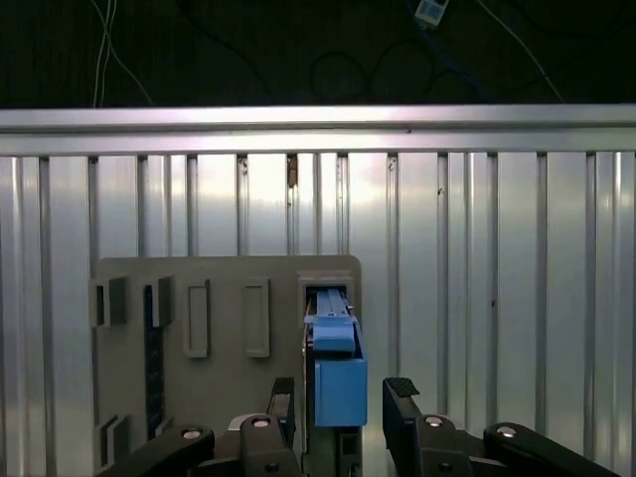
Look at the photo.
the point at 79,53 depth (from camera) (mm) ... 1153
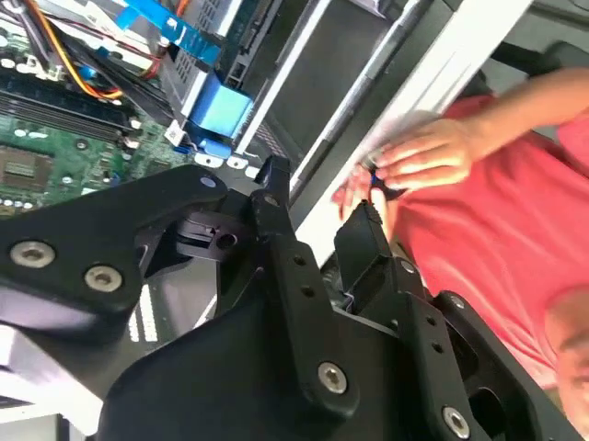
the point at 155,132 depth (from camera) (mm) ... 344
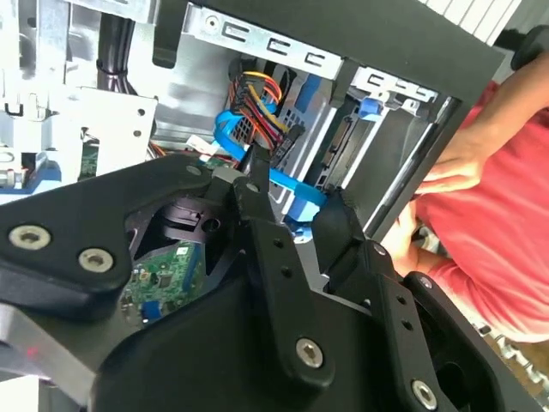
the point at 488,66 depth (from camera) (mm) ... 228
